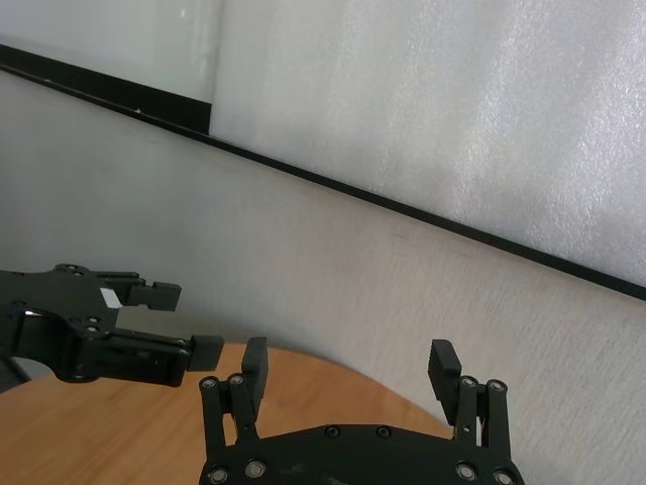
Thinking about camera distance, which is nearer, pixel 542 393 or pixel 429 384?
pixel 542 393

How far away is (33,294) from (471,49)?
402 mm

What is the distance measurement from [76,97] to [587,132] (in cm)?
91.6

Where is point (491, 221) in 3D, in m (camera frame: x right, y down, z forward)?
(0.169, -0.023, 0.399)

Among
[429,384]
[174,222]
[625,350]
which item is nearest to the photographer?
[625,350]

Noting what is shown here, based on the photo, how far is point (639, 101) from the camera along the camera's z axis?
31.9cm

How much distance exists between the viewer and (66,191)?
3.023ft

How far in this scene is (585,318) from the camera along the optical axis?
38.9cm

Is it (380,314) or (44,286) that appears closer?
(44,286)

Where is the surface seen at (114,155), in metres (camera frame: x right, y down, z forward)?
(-0.413, -0.178, 0.784)

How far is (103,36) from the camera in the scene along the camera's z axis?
73.2 cm

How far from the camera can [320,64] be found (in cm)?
47.1

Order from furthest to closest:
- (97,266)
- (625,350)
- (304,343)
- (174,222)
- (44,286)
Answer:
(97,266) > (174,222) > (304,343) > (625,350) > (44,286)

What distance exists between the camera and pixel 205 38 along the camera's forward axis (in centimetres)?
59.2

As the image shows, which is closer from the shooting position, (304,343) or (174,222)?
(304,343)

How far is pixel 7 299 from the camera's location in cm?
18.2

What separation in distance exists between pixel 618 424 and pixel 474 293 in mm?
182

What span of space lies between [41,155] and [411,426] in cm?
102.6

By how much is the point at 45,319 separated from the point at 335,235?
383 millimetres

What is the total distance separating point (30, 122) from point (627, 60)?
116.1cm

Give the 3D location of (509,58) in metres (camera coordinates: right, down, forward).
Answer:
(0.172, -0.172, 0.364)

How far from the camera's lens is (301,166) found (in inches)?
20.27

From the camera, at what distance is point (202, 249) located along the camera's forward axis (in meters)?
0.690
